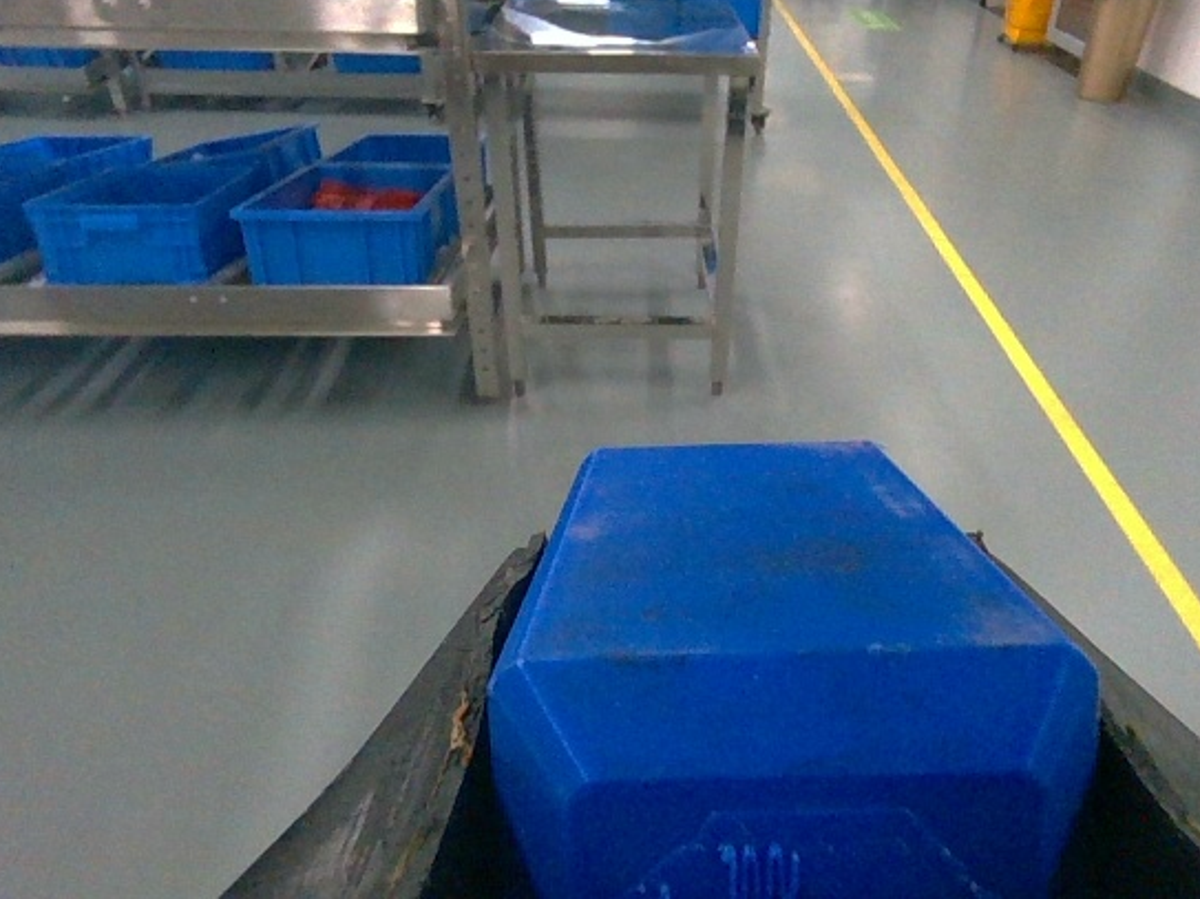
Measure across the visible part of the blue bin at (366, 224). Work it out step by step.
Real span ≈ 37.5 cm
Opposite edges: (241, 224), (443, 224)
Apparent span = 443 - 241 = 202 px
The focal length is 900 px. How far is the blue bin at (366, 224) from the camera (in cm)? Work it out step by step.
Depth = focal length × real span / apparent span = 900 × 37.5 / 202 = 167.1 cm
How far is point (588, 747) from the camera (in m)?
0.061
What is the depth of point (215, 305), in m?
1.750
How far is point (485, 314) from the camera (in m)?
1.947
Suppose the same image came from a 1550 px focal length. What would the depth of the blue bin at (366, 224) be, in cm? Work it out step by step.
Depth = focal length × real span / apparent span = 1550 × 37.5 / 202 = 287.7 cm
